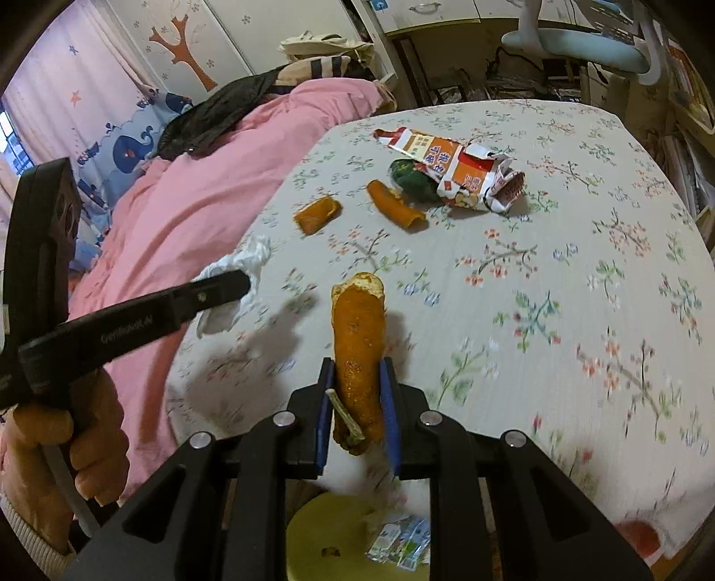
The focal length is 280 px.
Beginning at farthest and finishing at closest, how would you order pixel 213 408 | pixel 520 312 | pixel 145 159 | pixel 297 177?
pixel 145 159 → pixel 297 177 → pixel 213 408 → pixel 520 312

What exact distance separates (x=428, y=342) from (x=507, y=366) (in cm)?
4.8

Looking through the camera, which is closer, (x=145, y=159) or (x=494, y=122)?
(x=494, y=122)

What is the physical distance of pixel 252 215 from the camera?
0.343 metres

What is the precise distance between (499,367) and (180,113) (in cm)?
181.8

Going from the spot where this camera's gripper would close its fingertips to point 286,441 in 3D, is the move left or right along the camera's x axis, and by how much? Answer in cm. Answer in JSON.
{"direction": "left", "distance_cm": 2.1}

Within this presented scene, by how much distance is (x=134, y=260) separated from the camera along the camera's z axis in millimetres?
306

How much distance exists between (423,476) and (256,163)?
18.62 inches

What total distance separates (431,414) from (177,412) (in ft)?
0.901

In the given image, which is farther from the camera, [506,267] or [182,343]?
[182,343]

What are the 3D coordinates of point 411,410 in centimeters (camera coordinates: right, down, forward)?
(1.7, 3.5, 8.2)

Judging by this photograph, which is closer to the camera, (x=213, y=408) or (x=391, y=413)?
(x=391, y=413)

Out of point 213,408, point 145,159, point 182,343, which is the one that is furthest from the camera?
point 145,159

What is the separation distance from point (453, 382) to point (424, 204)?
0.517 feet

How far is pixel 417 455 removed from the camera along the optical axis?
0.212 ft

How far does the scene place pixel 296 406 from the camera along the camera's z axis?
86 millimetres

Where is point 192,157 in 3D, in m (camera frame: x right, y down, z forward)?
(-0.437, -0.378, 0.560)

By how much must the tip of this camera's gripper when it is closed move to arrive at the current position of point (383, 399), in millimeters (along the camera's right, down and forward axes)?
(8, -1, -35)

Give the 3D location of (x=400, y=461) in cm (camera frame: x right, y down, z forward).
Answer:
(1.1, 4.3, 6.3)

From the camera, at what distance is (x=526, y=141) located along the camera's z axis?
0.762ft

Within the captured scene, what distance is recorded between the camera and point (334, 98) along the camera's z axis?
0.519 meters

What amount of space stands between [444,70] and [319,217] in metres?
1.636

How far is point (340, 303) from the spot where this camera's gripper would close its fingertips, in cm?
3.6

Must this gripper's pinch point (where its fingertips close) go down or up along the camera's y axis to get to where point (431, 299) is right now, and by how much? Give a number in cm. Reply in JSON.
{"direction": "up", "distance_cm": 3.7}

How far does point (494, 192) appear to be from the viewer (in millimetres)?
181

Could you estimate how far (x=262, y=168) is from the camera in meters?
0.397

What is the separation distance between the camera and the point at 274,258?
0.866ft
